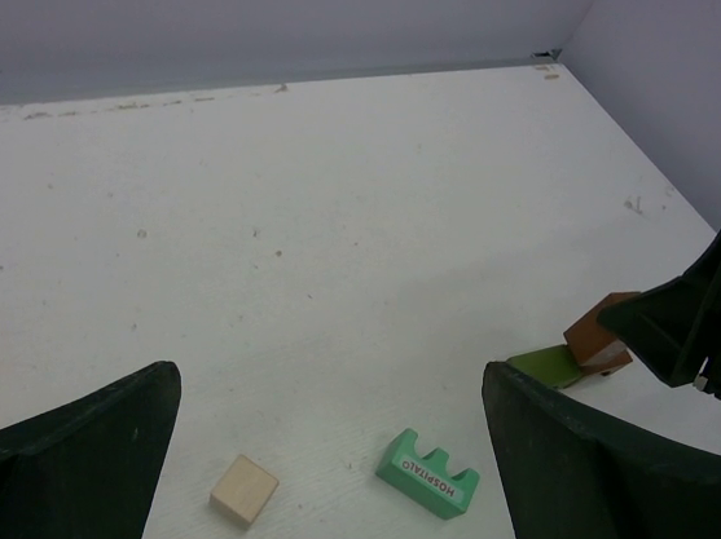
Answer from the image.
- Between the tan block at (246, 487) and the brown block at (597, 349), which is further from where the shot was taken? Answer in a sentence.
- Of the brown block at (597, 349) and the tan block at (246, 487), the camera is farther from the brown block.
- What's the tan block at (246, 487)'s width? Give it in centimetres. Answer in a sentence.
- The breadth of the tan block at (246, 487) is about 2.9 cm.
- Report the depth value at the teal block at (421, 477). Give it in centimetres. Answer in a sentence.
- Looking through the camera, the teal block at (421, 477) is about 32.9 cm away.
